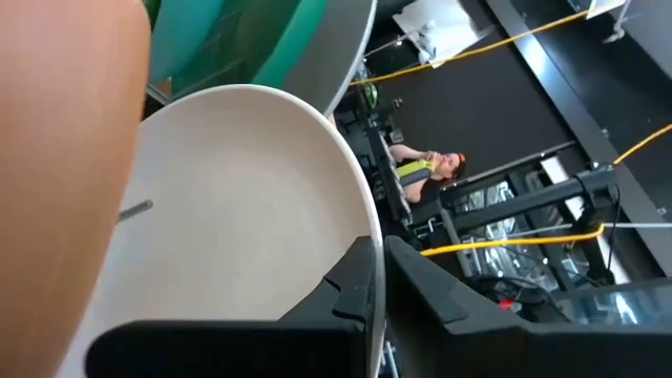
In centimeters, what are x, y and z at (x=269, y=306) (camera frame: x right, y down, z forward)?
(-3.0, 4.9, 14.6)

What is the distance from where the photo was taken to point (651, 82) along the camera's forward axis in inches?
113.02

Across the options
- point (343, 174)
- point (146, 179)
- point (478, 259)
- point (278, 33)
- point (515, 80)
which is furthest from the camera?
point (515, 80)

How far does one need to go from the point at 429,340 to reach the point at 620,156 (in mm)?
3600

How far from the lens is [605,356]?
3.4 cm

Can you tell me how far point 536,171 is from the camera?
3.05 m

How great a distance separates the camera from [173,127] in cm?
16.6

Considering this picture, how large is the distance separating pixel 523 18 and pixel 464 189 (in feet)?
5.95

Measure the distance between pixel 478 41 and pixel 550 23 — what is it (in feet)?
2.16

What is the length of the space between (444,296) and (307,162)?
0.10 meters

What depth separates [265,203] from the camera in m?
0.16

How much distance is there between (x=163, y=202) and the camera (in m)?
0.17

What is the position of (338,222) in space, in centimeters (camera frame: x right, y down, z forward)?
(0.0, 1.2, 13.8)

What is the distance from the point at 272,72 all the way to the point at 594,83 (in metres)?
3.72

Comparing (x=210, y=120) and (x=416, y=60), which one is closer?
(x=210, y=120)

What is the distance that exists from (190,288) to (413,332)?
124 mm

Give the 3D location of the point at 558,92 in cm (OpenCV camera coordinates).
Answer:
(199.5, -90.9, 306.7)

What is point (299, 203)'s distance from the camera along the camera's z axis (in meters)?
0.15

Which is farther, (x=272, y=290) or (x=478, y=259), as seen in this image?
(x=478, y=259)

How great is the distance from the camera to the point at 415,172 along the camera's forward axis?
6.791 ft

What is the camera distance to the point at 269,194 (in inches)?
6.35

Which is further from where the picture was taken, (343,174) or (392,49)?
(392,49)

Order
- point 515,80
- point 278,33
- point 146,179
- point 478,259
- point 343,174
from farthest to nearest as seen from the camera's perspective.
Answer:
point 515,80 → point 478,259 → point 278,33 → point 146,179 → point 343,174
